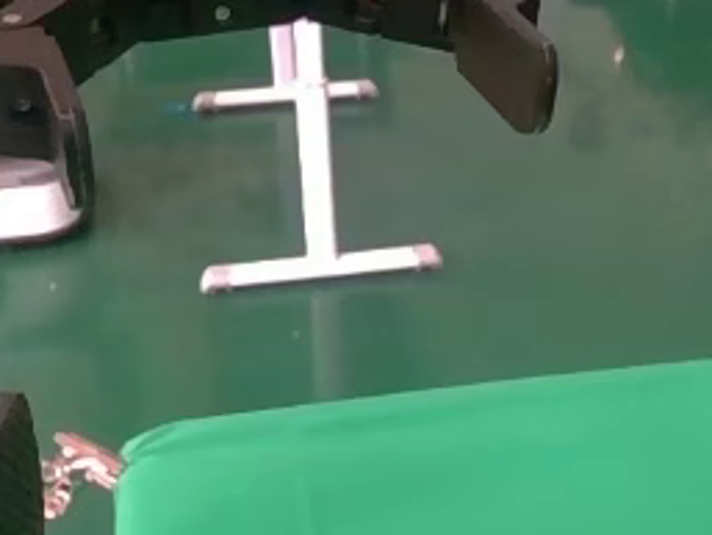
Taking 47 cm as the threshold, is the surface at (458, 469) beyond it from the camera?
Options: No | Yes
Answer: Yes
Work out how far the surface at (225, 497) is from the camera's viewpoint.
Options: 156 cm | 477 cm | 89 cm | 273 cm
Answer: 89 cm
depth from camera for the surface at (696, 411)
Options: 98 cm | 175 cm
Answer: 98 cm
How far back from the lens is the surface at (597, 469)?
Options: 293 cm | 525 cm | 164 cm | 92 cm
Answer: 92 cm
